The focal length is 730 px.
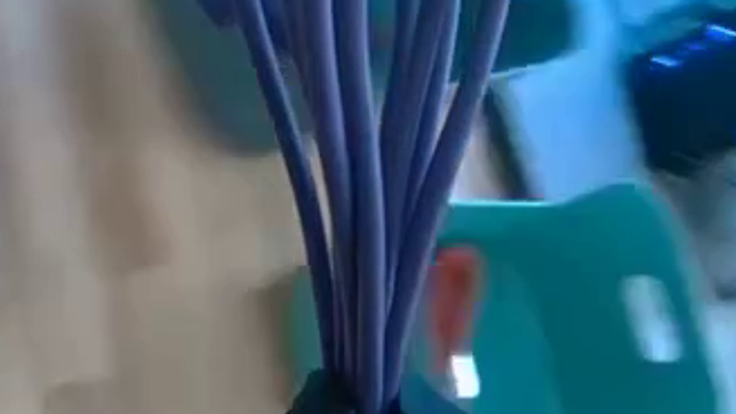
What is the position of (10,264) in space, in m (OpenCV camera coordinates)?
(-0.163, 0.026, 0.316)

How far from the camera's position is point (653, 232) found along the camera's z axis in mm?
514

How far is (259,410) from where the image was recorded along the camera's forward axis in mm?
383

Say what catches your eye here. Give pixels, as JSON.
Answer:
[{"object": "looped purple usb cable", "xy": [361, 140]}]

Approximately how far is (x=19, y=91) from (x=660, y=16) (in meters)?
3.107

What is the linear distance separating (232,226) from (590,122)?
7.992ft

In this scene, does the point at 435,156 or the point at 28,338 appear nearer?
the point at 435,156

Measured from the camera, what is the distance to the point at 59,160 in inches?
13.80

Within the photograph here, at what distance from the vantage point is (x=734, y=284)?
115.83 inches

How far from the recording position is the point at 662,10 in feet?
10.106

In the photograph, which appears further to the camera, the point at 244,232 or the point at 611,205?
the point at 611,205

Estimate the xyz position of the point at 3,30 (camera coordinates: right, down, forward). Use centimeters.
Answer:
(-18.0, -8.7, 35.2)

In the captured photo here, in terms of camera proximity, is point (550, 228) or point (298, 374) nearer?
point (298, 374)

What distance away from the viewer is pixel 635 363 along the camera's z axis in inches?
20.35

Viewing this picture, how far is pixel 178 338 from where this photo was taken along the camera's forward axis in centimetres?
36.4

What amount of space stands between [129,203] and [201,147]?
6.2 centimetres

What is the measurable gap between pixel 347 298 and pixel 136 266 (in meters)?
0.287

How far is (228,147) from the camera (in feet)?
1.405
